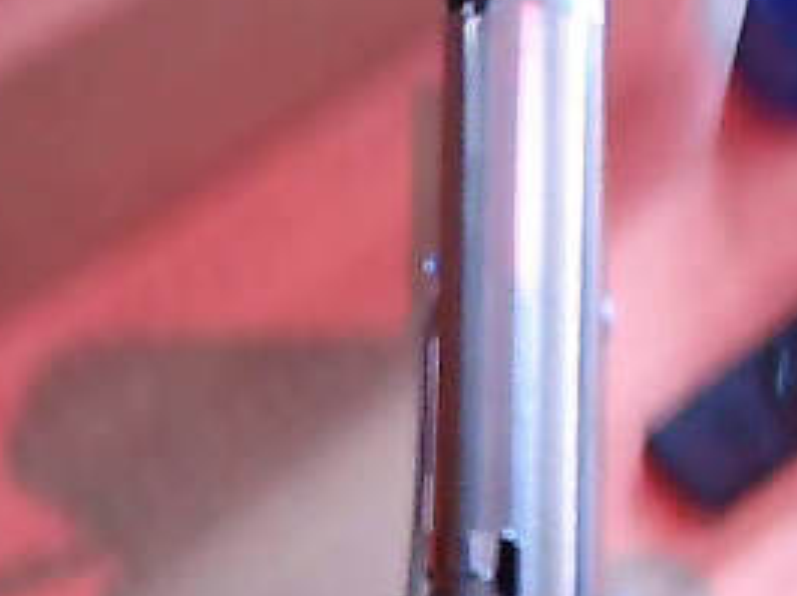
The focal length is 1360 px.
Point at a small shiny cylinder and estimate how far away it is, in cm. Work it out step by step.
Pixel: (518, 215)
Endpoints: (438, 398), (601, 401)
Apparent span = sqrt((601 - 438)**2 + (401 - 398)**2) = 163 px
Real span ~ 1.6 cm
Depth = focal length * real span / apparent span = 1360 * 1.6 / 163 = 13.3 cm
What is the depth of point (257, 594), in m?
0.221
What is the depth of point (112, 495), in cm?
22.6
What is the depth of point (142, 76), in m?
0.199
